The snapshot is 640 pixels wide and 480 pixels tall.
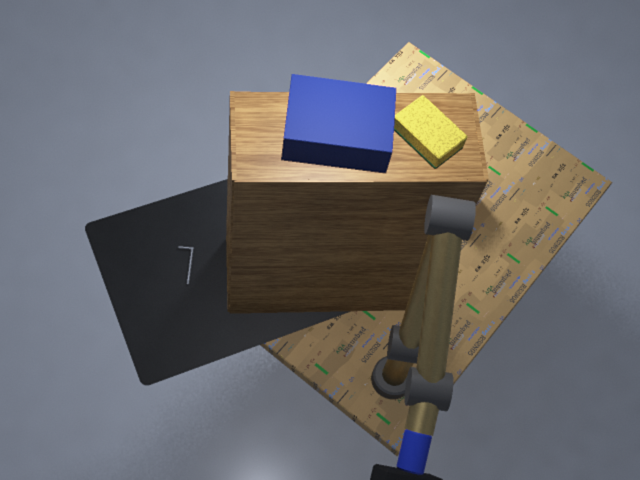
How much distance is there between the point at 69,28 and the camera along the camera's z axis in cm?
311.3

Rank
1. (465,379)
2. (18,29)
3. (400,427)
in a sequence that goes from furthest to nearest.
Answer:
(18,29), (465,379), (400,427)

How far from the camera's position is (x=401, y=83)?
224.8 centimetres

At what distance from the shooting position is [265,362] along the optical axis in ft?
8.718

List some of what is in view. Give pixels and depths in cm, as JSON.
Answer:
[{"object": "box", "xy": [339, 124], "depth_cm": 147.8}]

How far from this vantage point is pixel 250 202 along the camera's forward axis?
154.5 cm

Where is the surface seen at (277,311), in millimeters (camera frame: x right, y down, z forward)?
(-85, 144, 1946)

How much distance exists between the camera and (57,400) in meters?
2.553

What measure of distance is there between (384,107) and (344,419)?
1.302 metres

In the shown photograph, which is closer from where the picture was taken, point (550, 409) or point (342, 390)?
point (342, 390)

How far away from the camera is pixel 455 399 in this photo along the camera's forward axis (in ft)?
8.732

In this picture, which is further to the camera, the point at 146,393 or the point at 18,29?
the point at 18,29

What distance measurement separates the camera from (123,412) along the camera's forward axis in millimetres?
2555

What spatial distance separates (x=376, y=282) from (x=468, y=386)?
3.096 feet

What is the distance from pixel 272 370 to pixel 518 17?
153.7 centimetres

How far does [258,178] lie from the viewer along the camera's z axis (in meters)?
1.493

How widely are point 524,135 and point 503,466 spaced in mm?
924

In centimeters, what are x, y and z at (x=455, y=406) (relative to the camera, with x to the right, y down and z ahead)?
(37.1, 45.6, 265.2)
